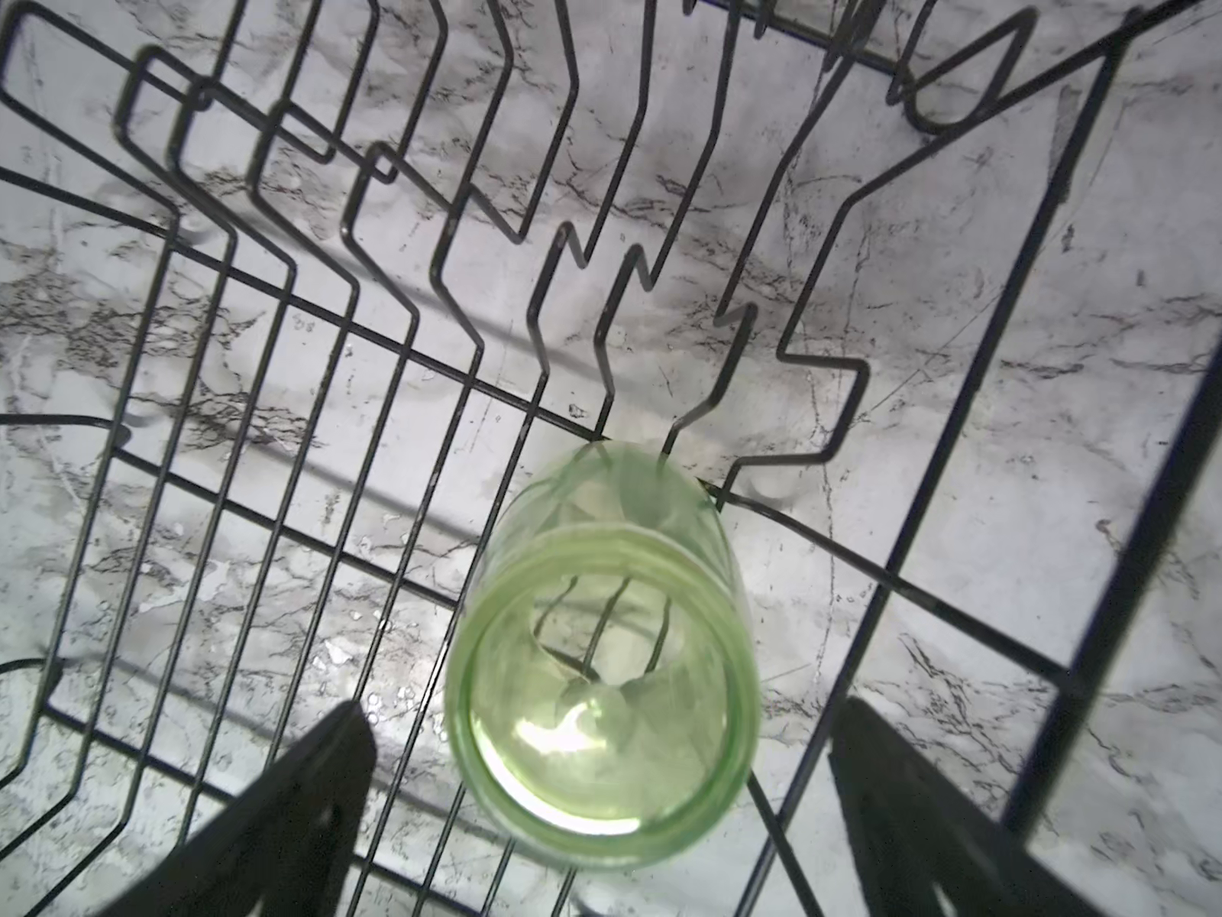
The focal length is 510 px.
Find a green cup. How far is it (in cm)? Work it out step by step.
Position in the image: (596, 781)
Edge pixels: (450, 655), (751, 655)
Size in the image = 751 − 450 = 301 px
Physical size ≈ 5.8 cm
Distance from the camera = focal length × physical size / size in the image = 510 × 5.8 / 301 = 9.8 cm
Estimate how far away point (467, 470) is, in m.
0.21
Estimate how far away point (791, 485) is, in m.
0.21
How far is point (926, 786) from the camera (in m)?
0.07
